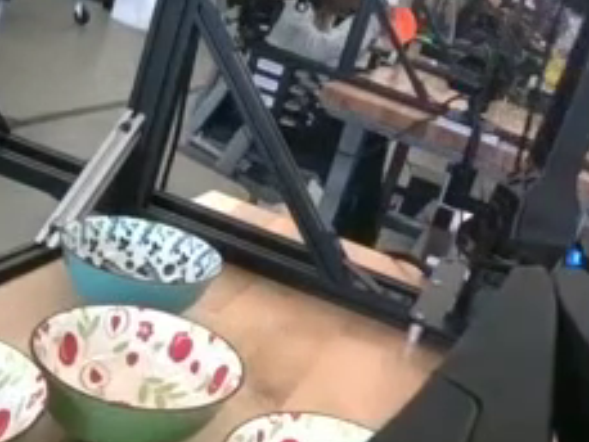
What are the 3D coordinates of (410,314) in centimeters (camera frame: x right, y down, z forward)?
(11.0, 8.8, 78.8)

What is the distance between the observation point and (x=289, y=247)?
851 millimetres

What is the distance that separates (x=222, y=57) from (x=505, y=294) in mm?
733

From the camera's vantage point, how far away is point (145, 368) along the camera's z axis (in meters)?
0.565

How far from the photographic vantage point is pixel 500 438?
63mm

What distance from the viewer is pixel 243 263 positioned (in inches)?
32.47

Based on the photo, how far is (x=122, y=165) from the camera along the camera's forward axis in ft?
2.690

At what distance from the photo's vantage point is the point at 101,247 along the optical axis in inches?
27.04

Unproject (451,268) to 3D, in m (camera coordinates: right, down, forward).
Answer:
(0.152, 0.046, 0.797)

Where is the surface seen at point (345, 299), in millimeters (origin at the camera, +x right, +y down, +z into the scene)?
(52, 74, 808)

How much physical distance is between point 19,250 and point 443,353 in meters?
0.366

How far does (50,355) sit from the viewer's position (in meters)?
0.534

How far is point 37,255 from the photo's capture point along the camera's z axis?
28.62 inches

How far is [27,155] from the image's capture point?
2.904 feet

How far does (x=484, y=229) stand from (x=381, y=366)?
0.560ft

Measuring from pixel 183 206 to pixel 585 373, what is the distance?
2.636 ft
